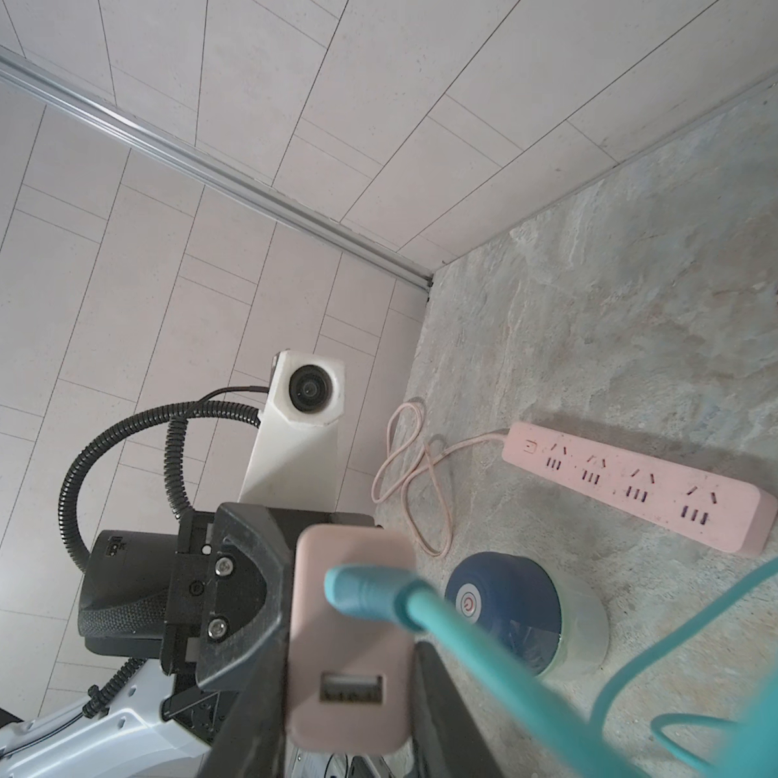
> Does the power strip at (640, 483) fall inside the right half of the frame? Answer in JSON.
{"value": "yes"}
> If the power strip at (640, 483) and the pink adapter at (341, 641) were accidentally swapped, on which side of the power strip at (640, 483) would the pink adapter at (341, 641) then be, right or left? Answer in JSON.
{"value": "right"}
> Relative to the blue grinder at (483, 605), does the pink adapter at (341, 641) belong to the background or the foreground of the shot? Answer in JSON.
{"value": "the foreground"}
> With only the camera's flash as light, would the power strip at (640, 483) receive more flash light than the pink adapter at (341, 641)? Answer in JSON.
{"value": "no"}
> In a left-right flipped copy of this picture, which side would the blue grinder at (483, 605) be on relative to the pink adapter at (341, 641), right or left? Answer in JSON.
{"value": "left"}
